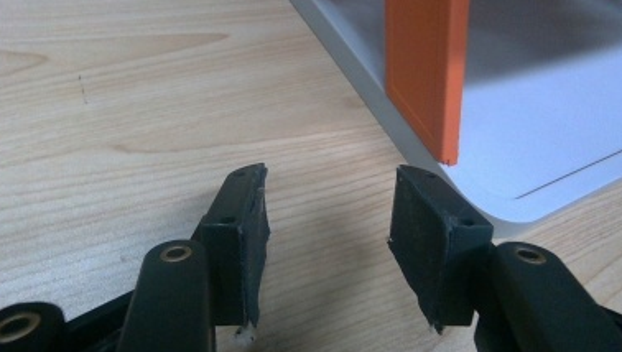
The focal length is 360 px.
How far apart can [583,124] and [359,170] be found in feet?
0.370

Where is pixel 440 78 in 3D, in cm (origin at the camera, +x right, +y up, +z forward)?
(4.1, 3.2, 11.7)

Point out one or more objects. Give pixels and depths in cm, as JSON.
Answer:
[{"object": "orange leg", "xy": [422, 61], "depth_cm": 12.2}]

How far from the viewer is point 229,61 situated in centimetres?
15.2

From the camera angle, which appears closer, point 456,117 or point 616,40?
point 456,117

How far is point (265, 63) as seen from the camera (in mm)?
156

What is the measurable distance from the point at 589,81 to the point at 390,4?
0.130 meters

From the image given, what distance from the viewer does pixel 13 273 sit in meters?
0.090

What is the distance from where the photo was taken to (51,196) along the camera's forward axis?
0.340 feet

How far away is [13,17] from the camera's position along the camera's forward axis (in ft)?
0.461

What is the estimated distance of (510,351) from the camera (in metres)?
0.062

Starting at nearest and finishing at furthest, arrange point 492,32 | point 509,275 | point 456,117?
point 509,275 → point 456,117 → point 492,32

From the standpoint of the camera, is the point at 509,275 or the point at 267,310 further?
the point at 267,310

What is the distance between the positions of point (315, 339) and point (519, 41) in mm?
189

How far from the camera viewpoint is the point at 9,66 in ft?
0.416

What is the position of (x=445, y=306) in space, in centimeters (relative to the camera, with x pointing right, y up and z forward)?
(2.8, -2.8, 7.6)

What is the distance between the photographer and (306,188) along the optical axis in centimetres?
12.5

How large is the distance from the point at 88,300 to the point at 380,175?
10.2 cm
